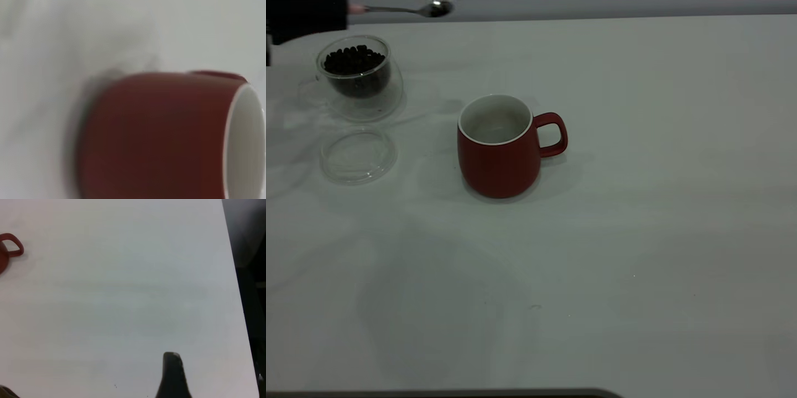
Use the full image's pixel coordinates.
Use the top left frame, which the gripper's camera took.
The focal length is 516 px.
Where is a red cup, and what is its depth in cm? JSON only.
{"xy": [167, 156], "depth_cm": 26.0}
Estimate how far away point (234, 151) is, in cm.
32.3
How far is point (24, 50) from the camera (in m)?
0.254
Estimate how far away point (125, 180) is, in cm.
26.8
